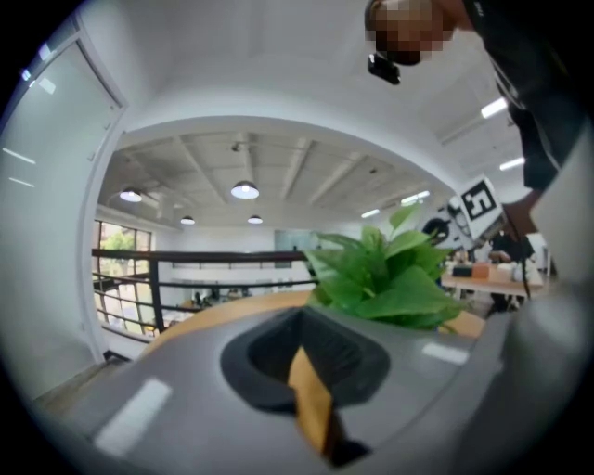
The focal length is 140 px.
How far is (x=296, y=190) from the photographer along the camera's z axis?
583.4 centimetres

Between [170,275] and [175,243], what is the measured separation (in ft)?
5.54

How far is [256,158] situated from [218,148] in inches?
43.66

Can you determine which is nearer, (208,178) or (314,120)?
(314,120)

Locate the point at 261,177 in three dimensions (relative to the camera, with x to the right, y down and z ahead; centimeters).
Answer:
(-137.5, -221.7, 478.2)

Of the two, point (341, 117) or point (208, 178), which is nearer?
point (341, 117)

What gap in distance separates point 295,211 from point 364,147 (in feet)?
18.26

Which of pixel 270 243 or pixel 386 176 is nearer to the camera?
pixel 386 176

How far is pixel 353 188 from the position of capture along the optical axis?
5101mm

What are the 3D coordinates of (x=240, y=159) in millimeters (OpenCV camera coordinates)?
(-1665, -2274, 3528)

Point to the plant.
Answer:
(389,278)

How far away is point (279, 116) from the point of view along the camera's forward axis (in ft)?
3.40

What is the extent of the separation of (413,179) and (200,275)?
32.127ft

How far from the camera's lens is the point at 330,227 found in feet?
23.04

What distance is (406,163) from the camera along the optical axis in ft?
5.12

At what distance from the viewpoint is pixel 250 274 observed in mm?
6377

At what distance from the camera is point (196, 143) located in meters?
2.59

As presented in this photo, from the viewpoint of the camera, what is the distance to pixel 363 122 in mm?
1301
